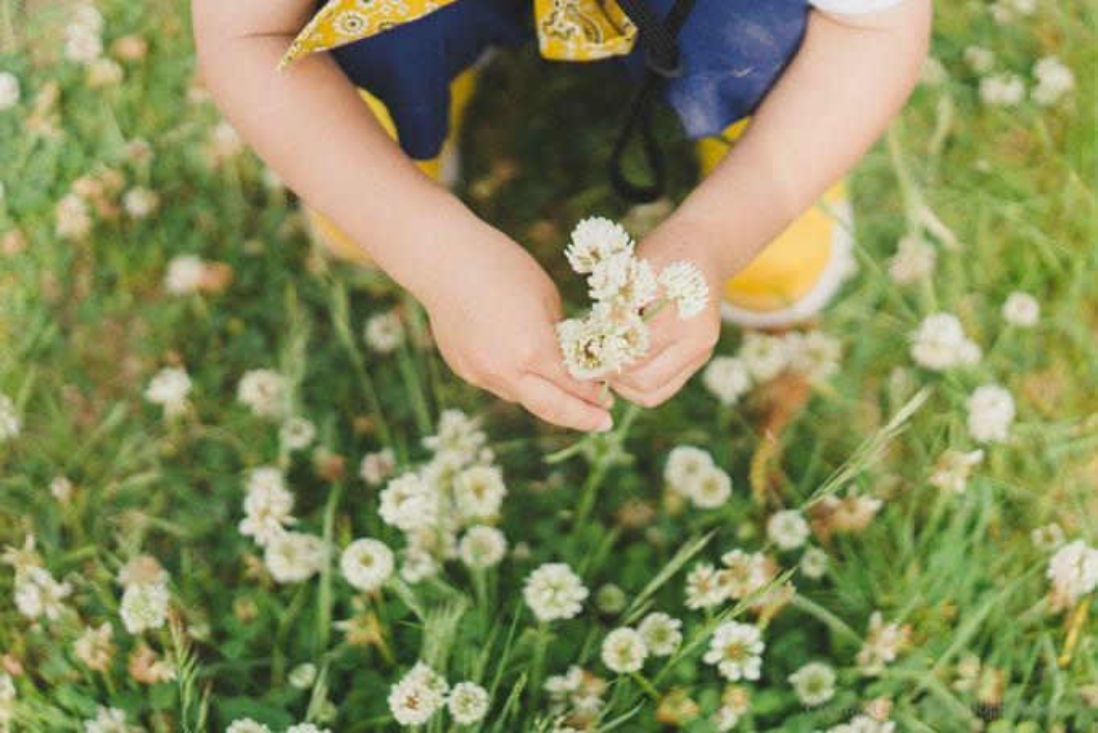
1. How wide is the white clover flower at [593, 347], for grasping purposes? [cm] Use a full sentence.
Side to side, the width of the white clover flower at [593, 347] is about 2.3 cm.
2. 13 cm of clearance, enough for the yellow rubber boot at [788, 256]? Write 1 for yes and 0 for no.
1
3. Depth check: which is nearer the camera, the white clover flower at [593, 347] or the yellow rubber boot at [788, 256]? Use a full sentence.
In the depth comparison of the white clover flower at [593, 347] and the yellow rubber boot at [788, 256], the closer one is the white clover flower.
